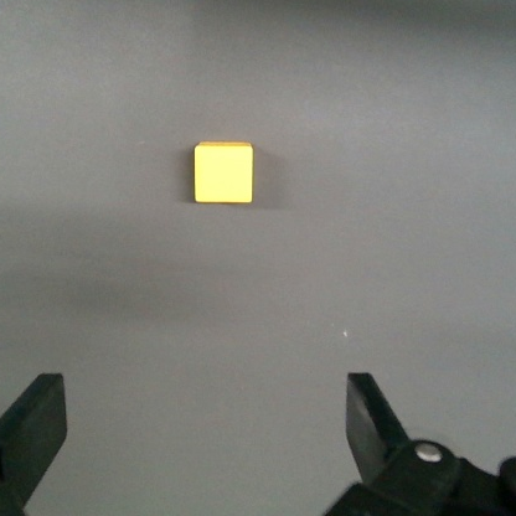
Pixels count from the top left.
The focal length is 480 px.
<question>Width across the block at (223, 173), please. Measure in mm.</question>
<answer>~53 mm</answer>
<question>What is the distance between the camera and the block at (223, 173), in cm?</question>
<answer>~42.5 cm</answer>
